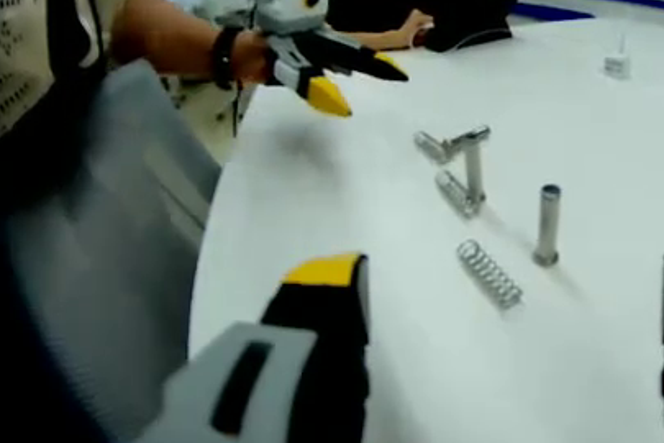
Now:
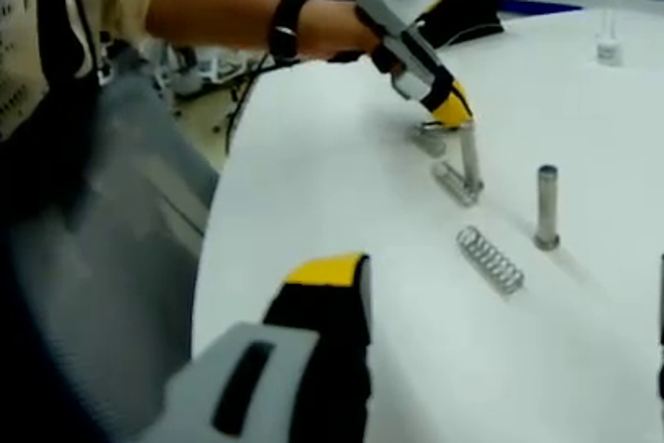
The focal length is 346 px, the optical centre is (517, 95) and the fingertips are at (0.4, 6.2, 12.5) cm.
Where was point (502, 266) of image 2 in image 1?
[500, 281]
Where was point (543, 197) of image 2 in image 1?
[545, 216]
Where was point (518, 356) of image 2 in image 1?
[513, 369]
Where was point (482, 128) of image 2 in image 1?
[487, 139]
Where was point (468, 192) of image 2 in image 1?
[469, 203]
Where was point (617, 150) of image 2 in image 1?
[620, 167]
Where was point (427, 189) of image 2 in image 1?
[429, 197]
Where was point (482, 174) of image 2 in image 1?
[485, 186]
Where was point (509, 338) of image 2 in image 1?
[504, 351]
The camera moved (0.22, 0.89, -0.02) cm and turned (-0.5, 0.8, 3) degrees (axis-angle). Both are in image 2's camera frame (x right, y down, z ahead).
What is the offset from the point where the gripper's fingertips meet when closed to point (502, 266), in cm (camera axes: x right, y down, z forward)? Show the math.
Same point in image 1: (500, 281)
Lens distortion: too large to triangulate
Depth by eye ≈ 18.1 cm
Right of the camera ≈ -0.9 cm
Down from the camera ≈ 9.8 cm
From the fingertips = (right, down, depth) - fingertips = (-0.9, 9.8, 18.1) - (0.4, 6.2, 12.5) = (-1.3, 3.6, 5.6) cm
Between the fingers? no
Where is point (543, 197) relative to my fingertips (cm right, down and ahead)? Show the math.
Same point in image 1: (545, 216)
Lens distortion: too large to triangulate
Depth by eye ≈ 19.1 cm
Right of the camera ≈ 1.5 cm
Down from the camera ≈ 5.8 cm
From the fingertips = (right, down, depth) - fingertips = (1.5, 5.8, 19.1) - (0.4, 6.2, 12.5) = (1.1, -0.4, 6.6) cm
Between the fingers? no
